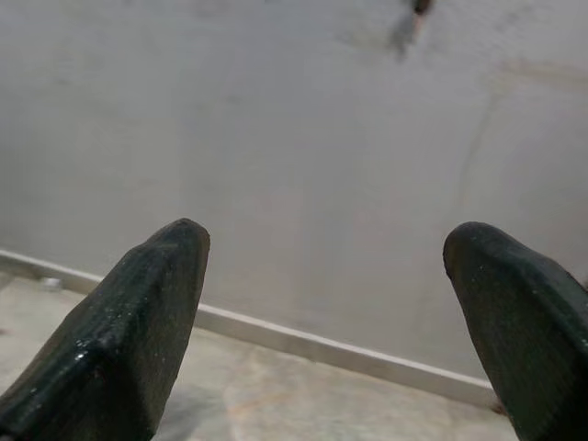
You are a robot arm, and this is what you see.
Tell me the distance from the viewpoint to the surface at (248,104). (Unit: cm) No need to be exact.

76

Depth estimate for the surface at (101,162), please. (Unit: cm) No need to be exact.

87

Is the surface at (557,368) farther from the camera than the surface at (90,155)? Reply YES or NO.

NO

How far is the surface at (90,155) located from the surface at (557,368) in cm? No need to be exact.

98

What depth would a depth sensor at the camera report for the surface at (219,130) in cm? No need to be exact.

79

